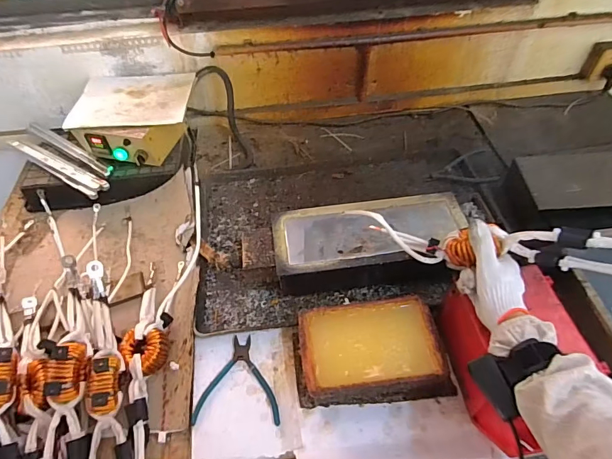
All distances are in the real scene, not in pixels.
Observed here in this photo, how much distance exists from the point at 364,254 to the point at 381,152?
0.396m

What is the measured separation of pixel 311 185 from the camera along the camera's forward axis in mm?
905

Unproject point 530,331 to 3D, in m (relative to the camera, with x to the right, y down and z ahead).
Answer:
(0.257, 0.117, 0.461)

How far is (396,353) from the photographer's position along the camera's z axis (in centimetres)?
57.8

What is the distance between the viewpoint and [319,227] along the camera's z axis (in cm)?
72.0

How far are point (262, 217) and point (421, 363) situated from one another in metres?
0.437

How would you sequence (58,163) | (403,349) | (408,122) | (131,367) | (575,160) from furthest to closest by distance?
(408,122)
(58,163)
(575,160)
(131,367)
(403,349)

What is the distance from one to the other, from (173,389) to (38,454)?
0.625ft

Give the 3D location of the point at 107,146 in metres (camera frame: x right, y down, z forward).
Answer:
(-0.441, -0.184, 0.898)

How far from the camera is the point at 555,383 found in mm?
390

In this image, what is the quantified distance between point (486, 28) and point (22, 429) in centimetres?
126.0

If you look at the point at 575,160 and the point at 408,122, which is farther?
the point at 408,122

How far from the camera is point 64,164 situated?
2.984 feet

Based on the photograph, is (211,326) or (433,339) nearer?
(433,339)

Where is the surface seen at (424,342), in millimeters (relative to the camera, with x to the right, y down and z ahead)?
(173, 165, 587)

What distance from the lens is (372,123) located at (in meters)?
1.094

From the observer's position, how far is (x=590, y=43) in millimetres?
1070

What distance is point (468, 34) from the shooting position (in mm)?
1015

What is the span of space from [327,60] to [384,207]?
18.33 inches

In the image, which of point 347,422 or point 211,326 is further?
point 211,326

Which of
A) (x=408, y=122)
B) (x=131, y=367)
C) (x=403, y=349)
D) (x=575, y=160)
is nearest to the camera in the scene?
(x=403, y=349)

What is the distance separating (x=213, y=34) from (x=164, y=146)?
290mm

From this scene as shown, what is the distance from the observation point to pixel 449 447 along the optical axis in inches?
21.77
